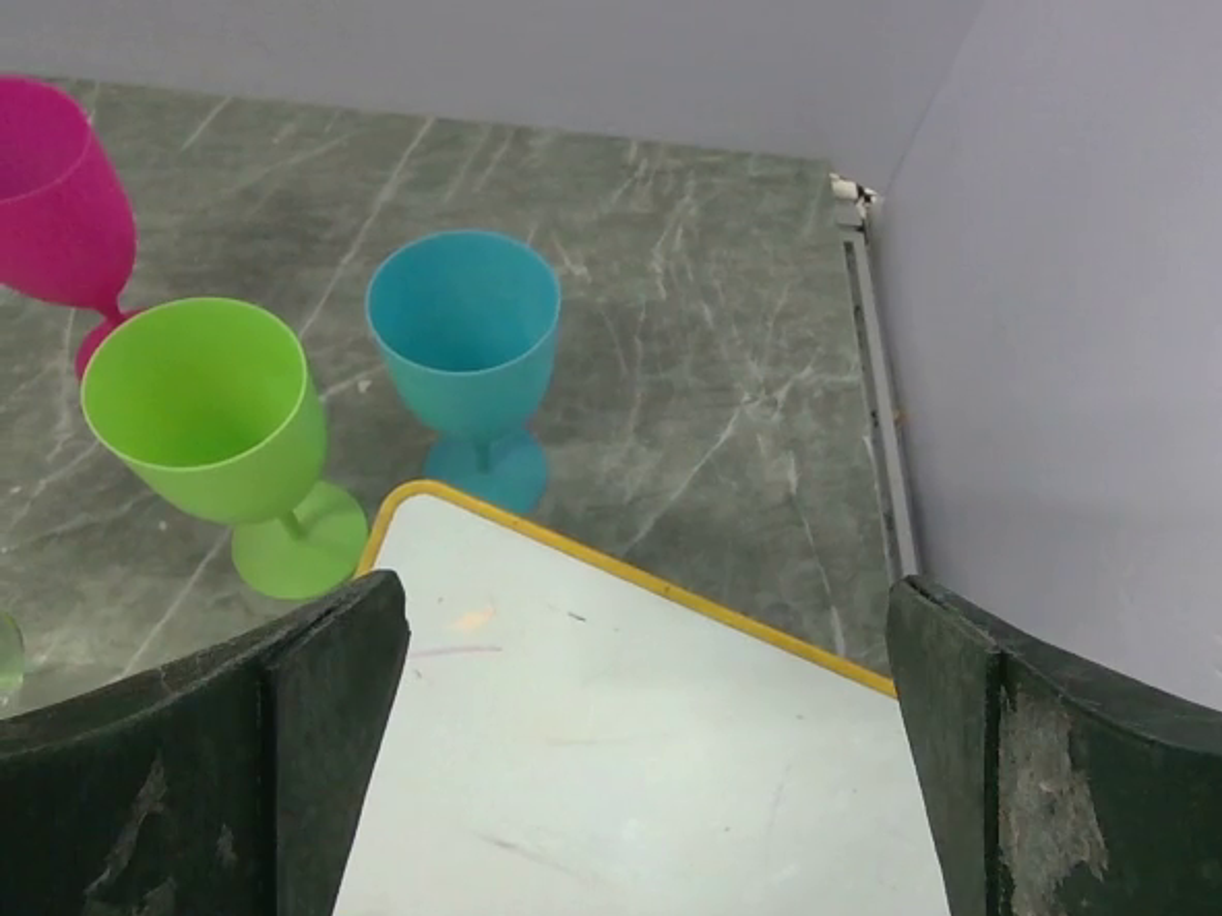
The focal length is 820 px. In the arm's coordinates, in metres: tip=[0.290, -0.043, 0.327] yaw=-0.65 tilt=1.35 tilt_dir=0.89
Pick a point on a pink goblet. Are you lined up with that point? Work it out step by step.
Pink goblet: at (67, 216)
Spot straight below the gripper: (597, 762)
Gap right in the image ~ -0.259 m
Gap up in the image ~ 0.225 m
Image right, in the arm's axes = (cos(yaw), sin(yaw)) = (cos(-0.65), sin(-0.65)) = (0.796, -0.605)
Image up, in the arm's axes = (-sin(yaw), cos(yaw)) = (0.605, 0.796)
Move = gap right * image right + gap up * image up = -0.259 * (0.796, -0.605) + 0.225 * (0.605, 0.796) = (-0.070, 0.336) m
Target = tip + move = (0.290, -0.043) + (-0.070, 0.336) = (0.220, 0.293) m
Distance to move = sqrt((-0.070)**2 + 0.336**2) = 0.343 m
Lined up (within 0.02 m)? 0.343 >= 0.02, so no
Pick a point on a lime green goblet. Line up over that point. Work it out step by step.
Lime green goblet: at (199, 393)
Spot straight below the gripper: (597, 762)
Gap right in the image ~ -0.192 m
Gap up in the image ~ 0.152 m
Image right, in the arm's axes = (cos(yaw), sin(yaw)) = (cos(-0.65), sin(-0.65)) = (0.796, -0.605)
Image up, in the arm's axes = (-sin(yaw), cos(yaw)) = (0.605, 0.796)
Move = gap right * image right + gap up * image up = -0.192 * (0.796, -0.605) + 0.152 * (0.605, 0.796) = (-0.061, 0.237) m
Target = tip + move = (0.290, -0.043) + (-0.061, 0.237) = (0.229, 0.194) m
Distance to move = sqrt((-0.061)**2 + 0.237**2) = 0.245 m
Lined up before moving (within 0.02 m)? 0.245 >= 0.02, so no
